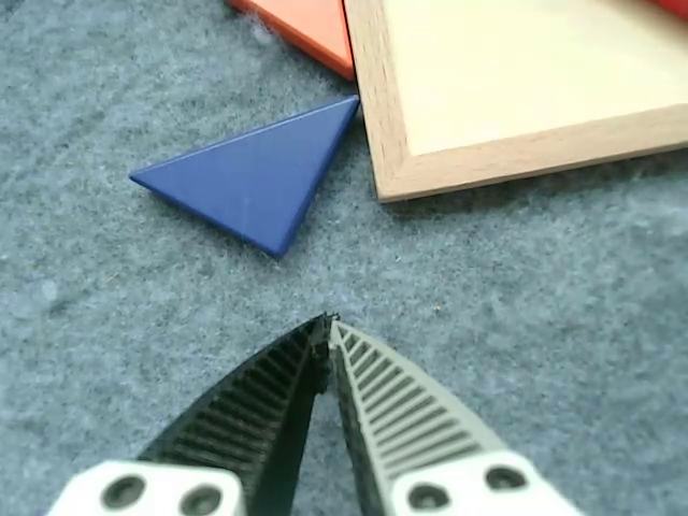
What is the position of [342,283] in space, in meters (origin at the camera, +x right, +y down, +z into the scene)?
(0.000, 0.007, 0.135)

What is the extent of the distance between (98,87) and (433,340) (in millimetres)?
122

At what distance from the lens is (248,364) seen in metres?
0.11

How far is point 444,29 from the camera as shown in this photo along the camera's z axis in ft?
0.44

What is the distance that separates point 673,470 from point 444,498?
3.53 inches

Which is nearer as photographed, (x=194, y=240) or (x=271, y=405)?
(x=271, y=405)

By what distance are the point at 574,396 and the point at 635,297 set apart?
30mm

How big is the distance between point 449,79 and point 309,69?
40 millimetres

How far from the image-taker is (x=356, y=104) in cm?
12.8

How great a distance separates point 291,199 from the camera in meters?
0.13

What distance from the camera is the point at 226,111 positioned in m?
0.14

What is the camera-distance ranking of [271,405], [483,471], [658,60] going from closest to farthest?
1. [483,471]
2. [271,405]
3. [658,60]

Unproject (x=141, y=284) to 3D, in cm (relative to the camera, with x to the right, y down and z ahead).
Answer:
(-5.8, 0.7, 14.0)

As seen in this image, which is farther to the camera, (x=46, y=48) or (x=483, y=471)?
(x=46, y=48)

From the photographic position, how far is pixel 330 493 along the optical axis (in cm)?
13.2

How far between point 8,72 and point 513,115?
0.490 feet

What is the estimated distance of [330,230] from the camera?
0.445 ft

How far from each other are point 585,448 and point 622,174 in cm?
7.2

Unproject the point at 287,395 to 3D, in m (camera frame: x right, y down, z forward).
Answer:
(-0.012, 0.028, 0.099)

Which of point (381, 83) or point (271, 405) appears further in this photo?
point (381, 83)

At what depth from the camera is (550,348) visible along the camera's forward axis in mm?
128

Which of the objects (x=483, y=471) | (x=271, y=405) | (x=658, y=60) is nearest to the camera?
(x=483, y=471)

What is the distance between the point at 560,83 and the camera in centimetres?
12.9
